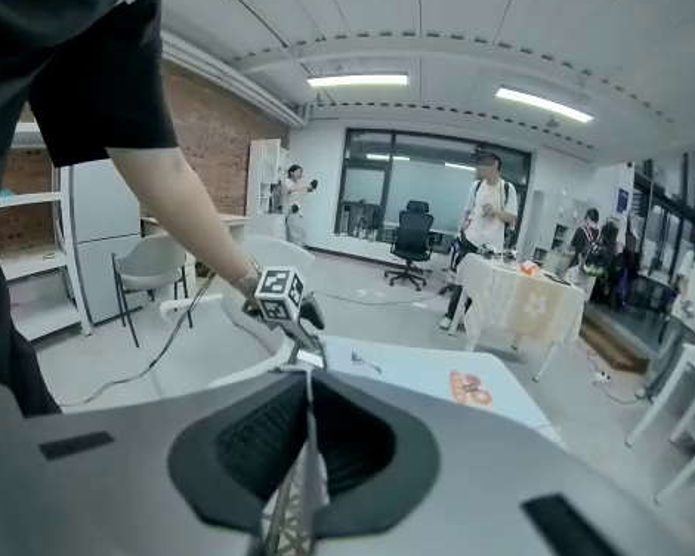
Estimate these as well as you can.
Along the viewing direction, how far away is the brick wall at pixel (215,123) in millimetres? That's 2146 millimeters.
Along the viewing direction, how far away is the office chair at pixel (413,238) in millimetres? That's 3279 millimeters.
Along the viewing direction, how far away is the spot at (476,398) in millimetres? That's 473 millimeters.
